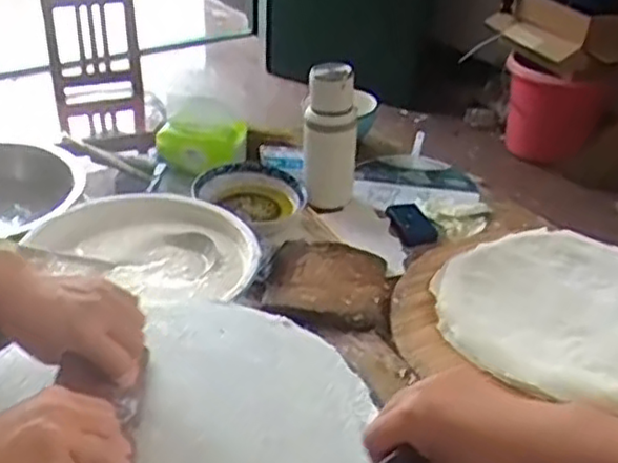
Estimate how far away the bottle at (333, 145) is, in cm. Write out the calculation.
Edge pixels: (329, 62), (329, 211)
Physical size ≈ 23.4 cm
Apparent size = 211 - 62 = 149 px
Focal length ≈ 760 px
Depth = focal length * physical size / apparent size = 760 * 23.4 / 149 = 119.4 cm
